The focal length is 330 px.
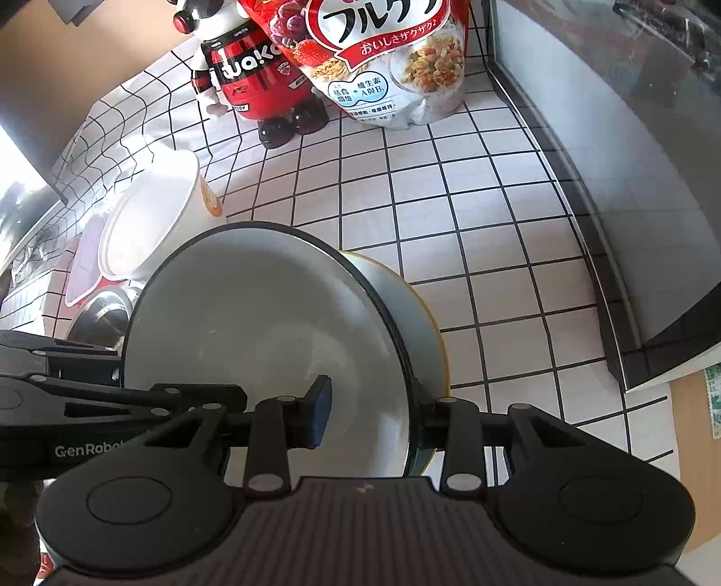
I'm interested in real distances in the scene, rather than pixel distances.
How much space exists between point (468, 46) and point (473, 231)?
0.780 feet

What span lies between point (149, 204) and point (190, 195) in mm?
121

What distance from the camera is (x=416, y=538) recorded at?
0.140 feet

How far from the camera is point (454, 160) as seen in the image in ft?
0.91

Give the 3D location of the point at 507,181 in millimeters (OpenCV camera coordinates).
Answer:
(121, -106, 254)

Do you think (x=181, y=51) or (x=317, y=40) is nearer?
(x=317, y=40)

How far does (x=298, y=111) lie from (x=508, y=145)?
232 mm

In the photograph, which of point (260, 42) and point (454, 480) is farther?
point (260, 42)

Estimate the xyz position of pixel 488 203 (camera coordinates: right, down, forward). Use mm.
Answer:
(100, -83, 251)

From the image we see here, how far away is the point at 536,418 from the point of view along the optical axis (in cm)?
7.8

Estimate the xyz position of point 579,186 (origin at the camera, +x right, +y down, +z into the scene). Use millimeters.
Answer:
(150, -84, 190)

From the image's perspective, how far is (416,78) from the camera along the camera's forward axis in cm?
25.6

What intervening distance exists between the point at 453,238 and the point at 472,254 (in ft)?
0.07

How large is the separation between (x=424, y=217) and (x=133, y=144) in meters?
0.43

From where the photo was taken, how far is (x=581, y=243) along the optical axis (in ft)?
0.71

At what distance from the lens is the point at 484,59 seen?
0.29 meters

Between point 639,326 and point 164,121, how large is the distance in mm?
550

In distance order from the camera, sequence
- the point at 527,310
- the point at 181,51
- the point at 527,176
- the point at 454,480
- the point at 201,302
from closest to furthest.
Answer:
the point at 454,480, the point at 201,302, the point at 527,310, the point at 527,176, the point at 181,51

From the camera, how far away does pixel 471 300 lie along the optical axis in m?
0.22

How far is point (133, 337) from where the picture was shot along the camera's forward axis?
12.2cm

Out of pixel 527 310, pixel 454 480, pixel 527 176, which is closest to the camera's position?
pixel 454 480

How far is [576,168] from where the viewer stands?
0.631 ft

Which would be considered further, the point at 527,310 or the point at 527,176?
the point at 527,176
